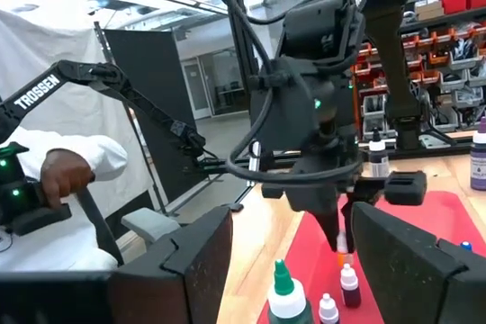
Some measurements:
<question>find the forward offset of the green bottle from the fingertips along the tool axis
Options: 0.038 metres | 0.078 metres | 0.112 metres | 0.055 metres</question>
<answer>0.078 metres</answer>
